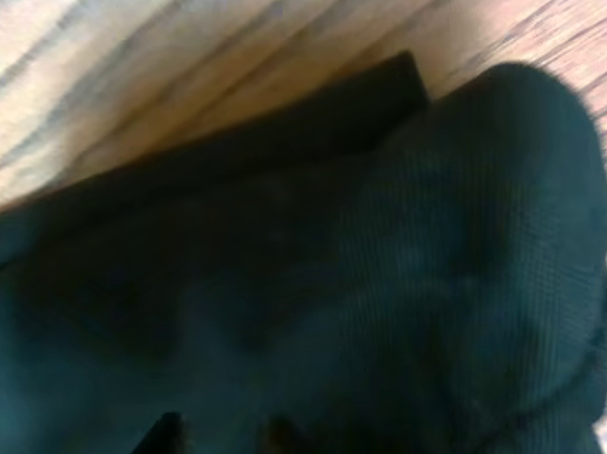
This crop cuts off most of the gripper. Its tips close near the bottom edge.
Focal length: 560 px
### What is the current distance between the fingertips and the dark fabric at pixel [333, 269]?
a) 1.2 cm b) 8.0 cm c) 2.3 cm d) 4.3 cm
d)

